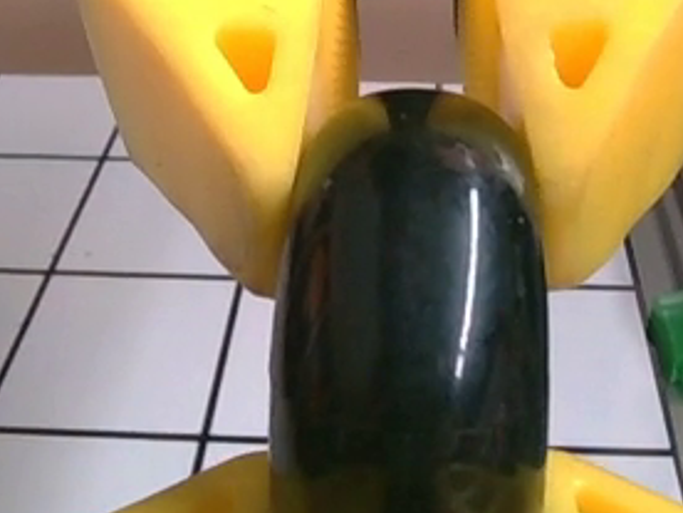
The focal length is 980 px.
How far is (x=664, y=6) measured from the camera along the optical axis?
0.260 feet

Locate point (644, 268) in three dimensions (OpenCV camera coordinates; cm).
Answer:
(15.7, 0.6, 50.3)

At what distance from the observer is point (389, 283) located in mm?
64

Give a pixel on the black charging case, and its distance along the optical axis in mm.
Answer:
(407, 385), 63 mm

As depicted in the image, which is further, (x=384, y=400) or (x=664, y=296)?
(x=664, y=296)

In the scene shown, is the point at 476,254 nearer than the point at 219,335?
Yes

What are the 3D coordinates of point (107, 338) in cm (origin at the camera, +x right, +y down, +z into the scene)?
(-11.1, 3.8, 47.8)

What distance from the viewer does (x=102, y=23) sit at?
0.089m

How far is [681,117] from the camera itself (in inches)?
3.50

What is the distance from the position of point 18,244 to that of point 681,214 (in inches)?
14.27

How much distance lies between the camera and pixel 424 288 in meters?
0.064

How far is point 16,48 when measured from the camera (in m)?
0.726

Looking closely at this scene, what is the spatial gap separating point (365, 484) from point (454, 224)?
0.018m

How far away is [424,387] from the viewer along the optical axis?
6.3cm

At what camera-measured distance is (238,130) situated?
7.9 cm

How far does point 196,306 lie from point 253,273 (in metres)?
0.412

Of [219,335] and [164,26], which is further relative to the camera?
[219,335]

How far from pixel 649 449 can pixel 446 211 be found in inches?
15.00
